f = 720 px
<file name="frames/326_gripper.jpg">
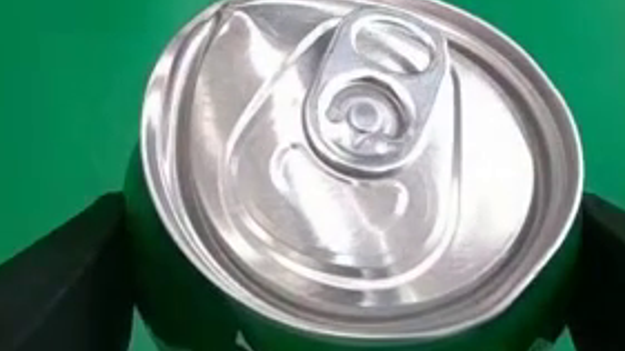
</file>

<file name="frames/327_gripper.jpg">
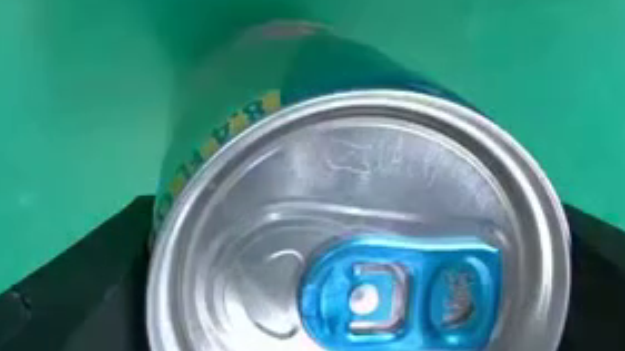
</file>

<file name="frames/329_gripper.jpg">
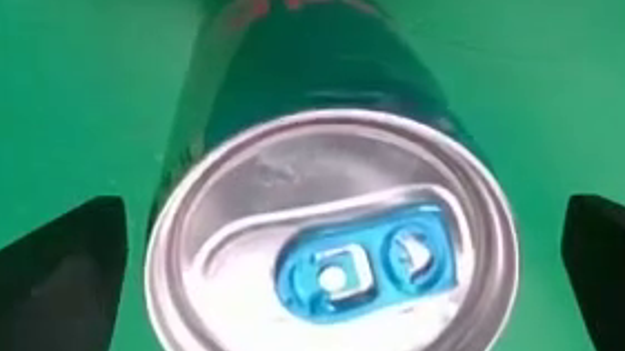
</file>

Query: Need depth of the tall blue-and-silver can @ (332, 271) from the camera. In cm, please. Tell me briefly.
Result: That's 10.1cm.
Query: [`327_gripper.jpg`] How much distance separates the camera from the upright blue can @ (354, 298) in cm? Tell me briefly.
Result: It's 9.4cm away.
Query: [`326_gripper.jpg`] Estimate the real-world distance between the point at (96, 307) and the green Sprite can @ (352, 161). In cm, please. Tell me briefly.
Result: Approximately 3.4cm.
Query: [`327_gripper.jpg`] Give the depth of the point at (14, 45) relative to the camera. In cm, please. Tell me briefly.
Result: Depth: 21.9cm.
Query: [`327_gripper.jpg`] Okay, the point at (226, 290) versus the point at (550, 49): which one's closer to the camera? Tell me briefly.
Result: The point at (226, 290) is closest.
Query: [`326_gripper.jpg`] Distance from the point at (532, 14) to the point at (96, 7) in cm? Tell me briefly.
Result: About 20.6cm apart.
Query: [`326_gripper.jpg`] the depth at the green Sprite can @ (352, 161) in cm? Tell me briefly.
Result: The green Sprite can @ (352, 161) sits about 8.7cm away.
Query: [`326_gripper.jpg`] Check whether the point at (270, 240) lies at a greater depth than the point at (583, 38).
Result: no
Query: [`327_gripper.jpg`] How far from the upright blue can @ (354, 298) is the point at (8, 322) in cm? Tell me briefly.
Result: They're about 4.2cm apart.
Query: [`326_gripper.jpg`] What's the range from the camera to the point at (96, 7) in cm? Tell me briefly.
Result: It's about 32.3cm away.
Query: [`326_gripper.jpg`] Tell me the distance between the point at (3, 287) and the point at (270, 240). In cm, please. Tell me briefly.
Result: Estimated: 2.9cm.
